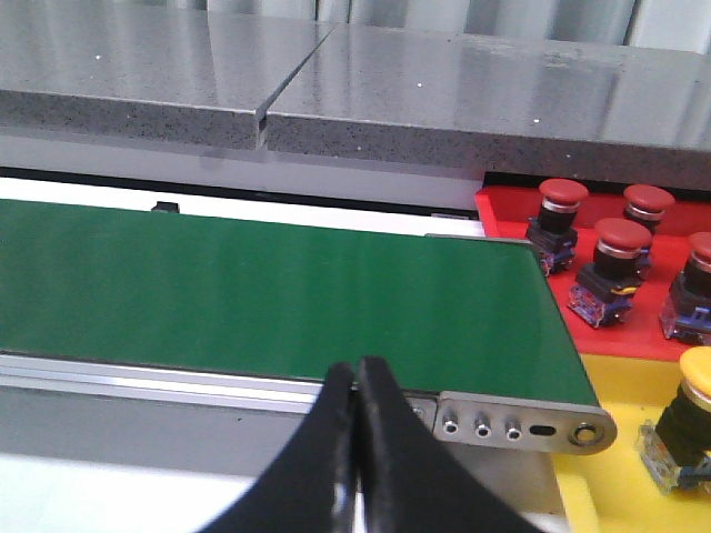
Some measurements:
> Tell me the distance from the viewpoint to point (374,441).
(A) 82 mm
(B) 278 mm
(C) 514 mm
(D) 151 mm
(A) 82 mm
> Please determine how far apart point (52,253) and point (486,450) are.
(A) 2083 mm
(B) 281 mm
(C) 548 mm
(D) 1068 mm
(B) 281 mm
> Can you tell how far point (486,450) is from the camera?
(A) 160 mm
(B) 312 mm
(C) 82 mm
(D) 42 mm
(B) 312 mm
